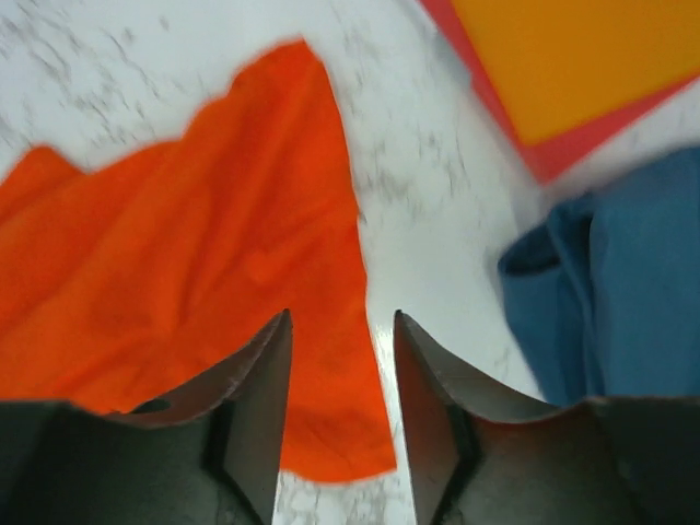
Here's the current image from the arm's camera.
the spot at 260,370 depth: 9.4 cm
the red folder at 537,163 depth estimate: 28.3 cm
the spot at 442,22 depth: 28.8 cm
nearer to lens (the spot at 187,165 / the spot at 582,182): the spot at 187,165
